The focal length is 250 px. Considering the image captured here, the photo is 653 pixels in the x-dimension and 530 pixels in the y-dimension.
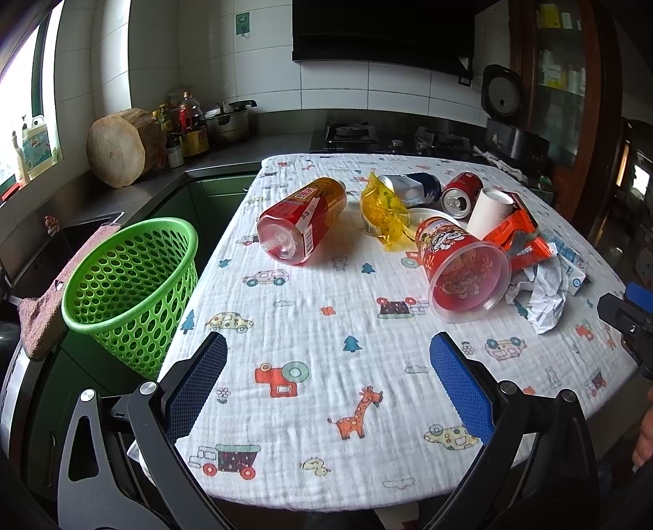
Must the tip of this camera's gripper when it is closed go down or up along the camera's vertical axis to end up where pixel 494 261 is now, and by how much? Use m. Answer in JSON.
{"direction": "up", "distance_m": 0.037}

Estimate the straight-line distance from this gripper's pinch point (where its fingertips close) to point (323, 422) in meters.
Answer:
0.090

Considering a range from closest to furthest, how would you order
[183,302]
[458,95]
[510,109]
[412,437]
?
[412,437]
[183,302]
[510,109]
[458,95]

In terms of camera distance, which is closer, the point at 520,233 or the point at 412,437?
the point at 412,437

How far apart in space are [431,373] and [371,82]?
126.9 cm

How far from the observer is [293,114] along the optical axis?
1080 mm

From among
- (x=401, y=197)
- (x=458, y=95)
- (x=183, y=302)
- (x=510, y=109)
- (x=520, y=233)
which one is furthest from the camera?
(x=458, y=95)

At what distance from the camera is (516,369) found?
178 millimetres

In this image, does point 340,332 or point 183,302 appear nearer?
point 340,332

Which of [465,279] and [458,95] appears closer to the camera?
[465,279]

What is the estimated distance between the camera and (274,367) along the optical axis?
199 millimetres

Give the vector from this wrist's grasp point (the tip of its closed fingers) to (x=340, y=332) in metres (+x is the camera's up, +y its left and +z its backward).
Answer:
(-0.030, -0.011, -0.098)

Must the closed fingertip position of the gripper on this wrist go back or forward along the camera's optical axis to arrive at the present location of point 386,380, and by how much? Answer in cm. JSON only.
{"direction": "forward", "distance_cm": 5.8}

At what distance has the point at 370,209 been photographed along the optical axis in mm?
335

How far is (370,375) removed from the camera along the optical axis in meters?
0.193

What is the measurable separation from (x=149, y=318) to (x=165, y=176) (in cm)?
68.1

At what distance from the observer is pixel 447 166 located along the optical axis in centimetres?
65.9

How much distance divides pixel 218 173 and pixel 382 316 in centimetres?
74.8

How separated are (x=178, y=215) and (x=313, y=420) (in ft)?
2.577

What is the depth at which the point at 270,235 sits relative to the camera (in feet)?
0.946

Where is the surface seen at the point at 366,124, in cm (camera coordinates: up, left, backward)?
(60.2, -16.3, -97.1)

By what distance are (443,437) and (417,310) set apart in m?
0.134

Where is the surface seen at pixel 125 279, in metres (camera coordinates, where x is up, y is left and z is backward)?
(-0.033, 0.414, -0.387)

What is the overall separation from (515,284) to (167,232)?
547 mm

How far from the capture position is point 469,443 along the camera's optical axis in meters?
0.134

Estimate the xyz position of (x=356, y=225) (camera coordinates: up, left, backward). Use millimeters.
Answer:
(57, -42, -376)

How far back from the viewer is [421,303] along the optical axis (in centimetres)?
25.4
